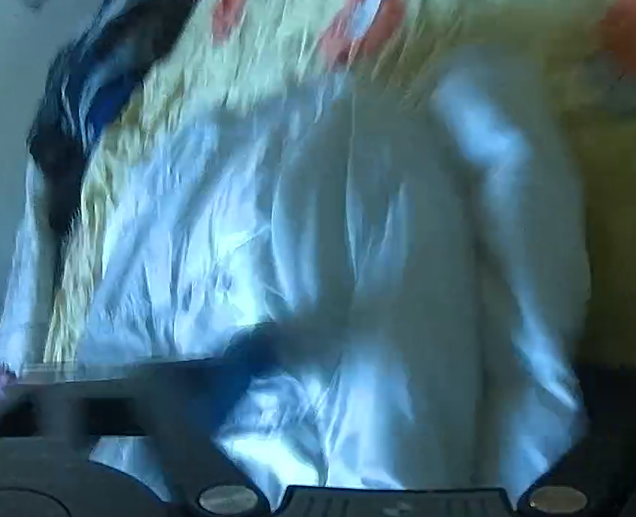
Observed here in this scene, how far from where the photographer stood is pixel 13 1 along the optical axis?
1795 millimetres

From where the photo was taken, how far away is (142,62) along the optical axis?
751 mm

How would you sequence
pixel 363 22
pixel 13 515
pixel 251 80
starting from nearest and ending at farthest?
pixel 13 515 < pixel 363 22 < pixel 251 80

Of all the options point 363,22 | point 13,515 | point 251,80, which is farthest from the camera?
point 251,80

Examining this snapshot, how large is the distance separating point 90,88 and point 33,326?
48.1 cm

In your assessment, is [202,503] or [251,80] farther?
[251,80]

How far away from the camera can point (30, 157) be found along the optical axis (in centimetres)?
112.9

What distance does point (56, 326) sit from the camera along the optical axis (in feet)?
2.740

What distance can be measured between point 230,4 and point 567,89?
500 mm

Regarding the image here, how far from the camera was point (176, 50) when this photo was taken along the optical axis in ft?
2.314

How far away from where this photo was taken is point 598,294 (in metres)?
0.132

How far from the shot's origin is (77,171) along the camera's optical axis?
3.455ft

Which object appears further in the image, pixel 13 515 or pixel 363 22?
pixel 363 22

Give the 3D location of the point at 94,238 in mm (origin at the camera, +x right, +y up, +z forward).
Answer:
(-279, 20, 658)

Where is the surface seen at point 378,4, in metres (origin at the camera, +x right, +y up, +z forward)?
(0.031, 0.141, 0.288)

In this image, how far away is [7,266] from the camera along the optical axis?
6.628 ft

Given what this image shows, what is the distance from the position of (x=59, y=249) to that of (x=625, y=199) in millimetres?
1131

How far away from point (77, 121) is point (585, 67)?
34.80 inches

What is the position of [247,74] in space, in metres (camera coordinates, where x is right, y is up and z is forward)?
(-0.060, 0.147, 0.436)

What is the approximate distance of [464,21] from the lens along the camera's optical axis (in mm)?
218

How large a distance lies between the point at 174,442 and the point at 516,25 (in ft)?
0.616

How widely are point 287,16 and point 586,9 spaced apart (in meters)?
0.289
